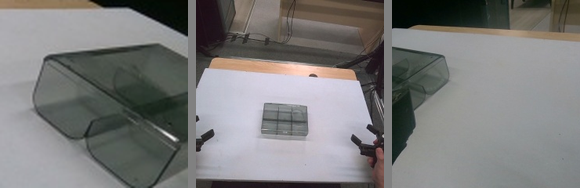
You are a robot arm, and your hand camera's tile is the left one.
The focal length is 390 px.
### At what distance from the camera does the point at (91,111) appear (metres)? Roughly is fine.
The camera is 0.30 metres from the point at (91,111).

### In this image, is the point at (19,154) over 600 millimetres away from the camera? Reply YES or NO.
NO

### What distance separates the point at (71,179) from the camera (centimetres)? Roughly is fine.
That's 27 centimetres.

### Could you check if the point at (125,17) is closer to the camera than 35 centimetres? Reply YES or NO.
NO

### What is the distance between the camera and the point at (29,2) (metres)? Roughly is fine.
It's about 0.71 metres away.

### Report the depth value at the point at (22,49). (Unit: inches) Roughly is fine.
Its depth is about 18 inches.

